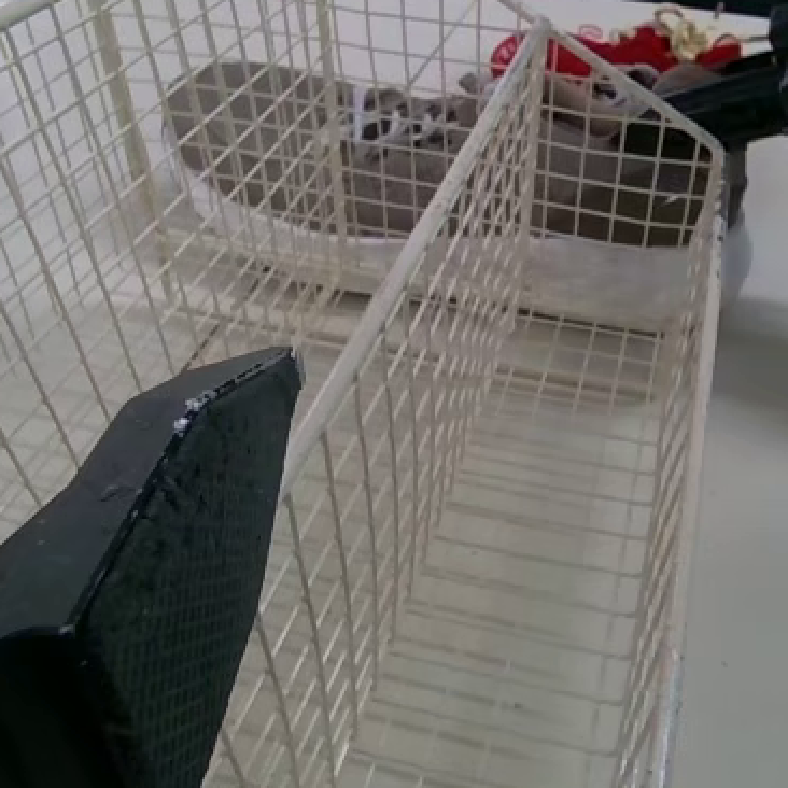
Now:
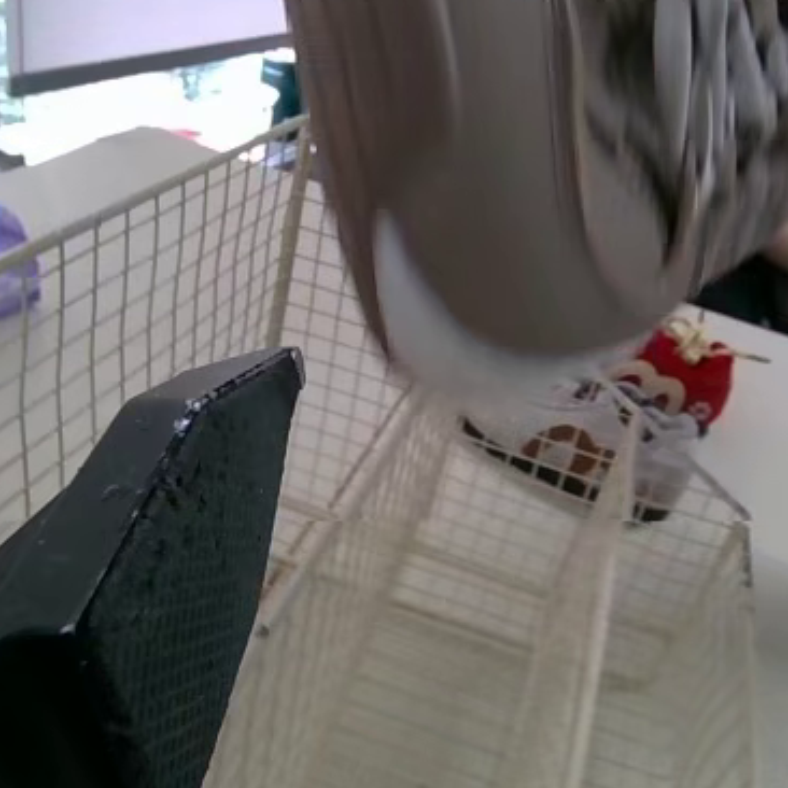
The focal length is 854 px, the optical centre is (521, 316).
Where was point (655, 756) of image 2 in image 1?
[667, 463]
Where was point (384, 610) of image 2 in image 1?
[335, 347]
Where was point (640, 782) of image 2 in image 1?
[647, 491]
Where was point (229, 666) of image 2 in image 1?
on the gripper
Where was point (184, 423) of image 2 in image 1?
on the gripper
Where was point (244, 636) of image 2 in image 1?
on the gripper
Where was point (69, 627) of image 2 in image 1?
on the gripper
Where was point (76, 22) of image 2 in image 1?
out of view
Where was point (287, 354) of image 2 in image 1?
on the gripper
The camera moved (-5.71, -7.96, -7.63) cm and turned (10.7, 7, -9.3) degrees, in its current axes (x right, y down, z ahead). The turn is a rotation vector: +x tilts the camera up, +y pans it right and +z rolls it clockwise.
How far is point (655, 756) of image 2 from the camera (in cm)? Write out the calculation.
Match in image 1: (667, 463)
Lens distortion: small
With the camera's turn undone = (667, 463) rotated by (-10.7, -7, 9.3) degrees = (526, 646)
Shift in x = 526 - 655 = -129 px
Pixels from centre = 526 - 521 = 5 px
Depth = (focal length * move right - pixels from centre * move ahead) / shift = (854 * (-5.71) - 5 * (-7.63)) / (-129) = (-4876.34 - (-38.15)) / (-129) = -4838.19 / (-129) = 37.5 cm
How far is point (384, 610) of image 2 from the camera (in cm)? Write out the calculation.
Match in image 1: (335, 347)
Lens distortion: small
With the camera's turn undone = (335, 347) rotated by (-10.7, -7, 9.3) degrees = (201, 472)
Shift in x = 201 - 384 = -183 px
Pixels from centre = 201 - 521 = -320 px
Depth = (focal length * move right - pixels from centre * move ahead) / shift = (854 * (-5.71) - (-320) * (-7.63)) / (-183) = (-4876.34 - 2441.6) / (-183) = -7317.94 / (-183) = 40.0 cm
